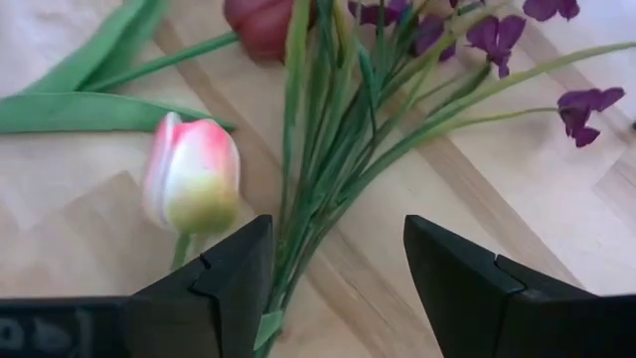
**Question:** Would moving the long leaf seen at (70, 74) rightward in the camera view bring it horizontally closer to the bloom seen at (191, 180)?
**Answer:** Yes.

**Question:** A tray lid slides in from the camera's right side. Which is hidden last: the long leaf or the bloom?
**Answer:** The long leaf.

